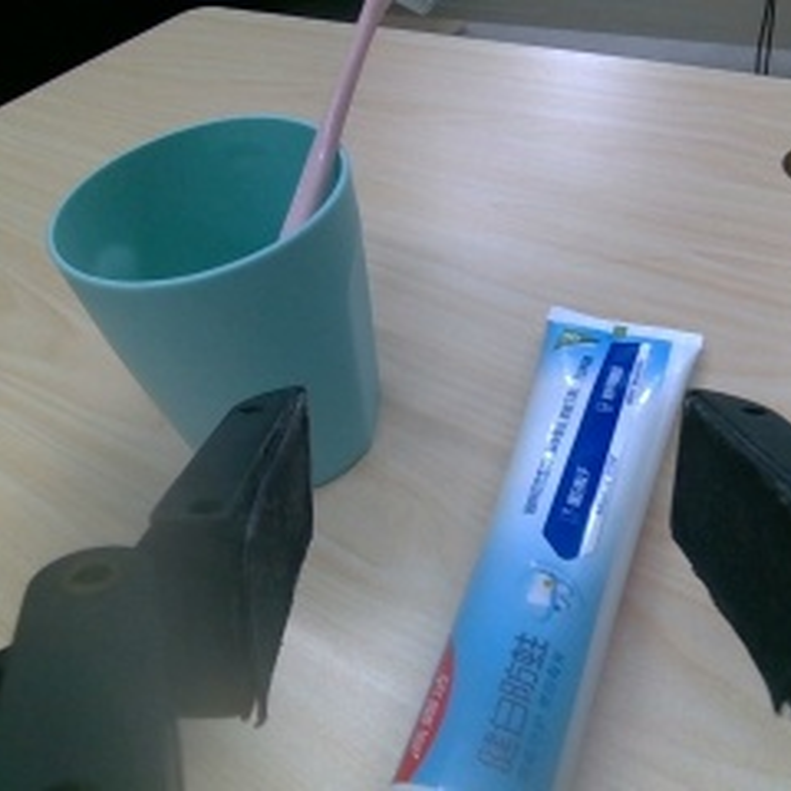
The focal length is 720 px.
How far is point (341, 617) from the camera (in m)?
0.215
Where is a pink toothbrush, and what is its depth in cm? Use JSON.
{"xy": [311, 186], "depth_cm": 20.9}
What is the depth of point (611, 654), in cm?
19.8
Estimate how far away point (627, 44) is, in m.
1.393
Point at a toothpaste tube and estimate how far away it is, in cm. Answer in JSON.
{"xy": [496, 730], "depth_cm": 15.4}
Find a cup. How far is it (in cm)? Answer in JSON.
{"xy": [229, 311], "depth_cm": 17.9}
